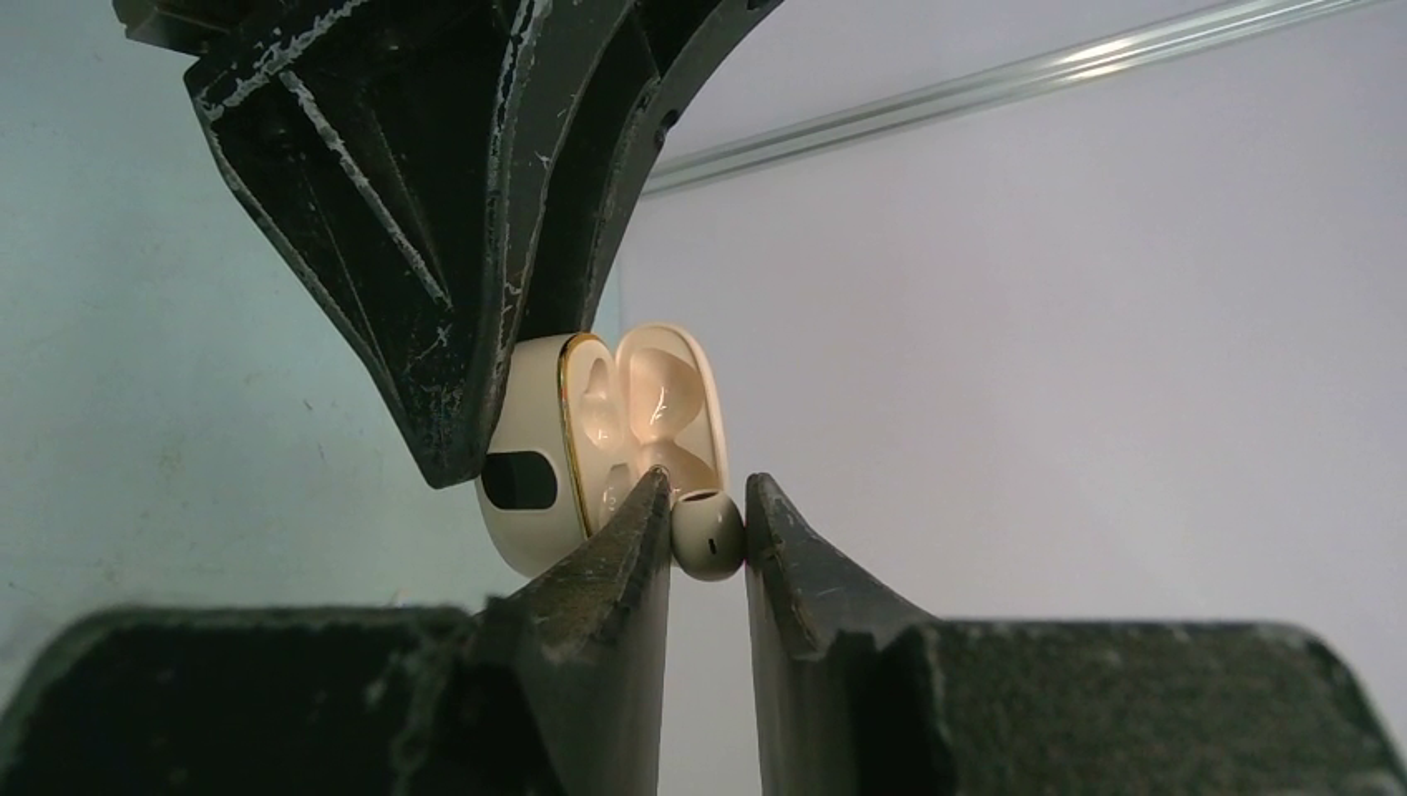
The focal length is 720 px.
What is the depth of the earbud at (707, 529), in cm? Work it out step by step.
Physical size ≈ 1.7 cm
Endpoints: (703, 489), (712, 580)
Size in the image = √((712 − 703)² + (580 − 489)²) = 91 px
Depth = focal length × physical size / size in the image = 720 × 1.7 / 91 = 13.5 cm
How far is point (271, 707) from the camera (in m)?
0.032
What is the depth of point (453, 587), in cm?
54.5
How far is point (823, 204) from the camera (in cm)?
87.7
